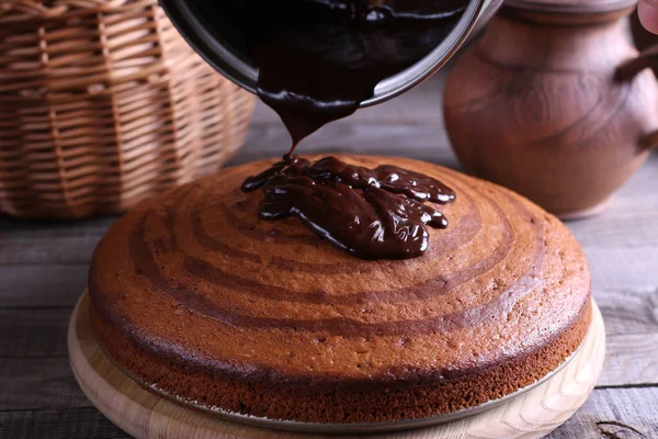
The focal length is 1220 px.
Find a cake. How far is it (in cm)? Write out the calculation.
Position in the image: (335, 305)
Edges: (93, 301), (589, 305)
Size in the image = sqrt((589 - 93)^2 + (305 - 301)^2) = 496 px
Physical size: about 23.4 cm
Distance = focal length * physical size / size in the image = 1220 * 23.4 / 496 = 57.6 cm
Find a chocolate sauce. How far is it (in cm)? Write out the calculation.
Position in the image: (354, 205)
Edges: (245, 181), (446, 223)
Size in the image = sqrt((446 - 245)^2 + (223 - 181)^2) = 205 px
Physical size: about 10.3 cm
Distance = focal length * physical size / size in the image = 1220 * 10.3 / 205 = 61.3 cm
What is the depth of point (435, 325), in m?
0.562
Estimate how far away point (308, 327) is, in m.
0.560
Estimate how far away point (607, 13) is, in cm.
75.4
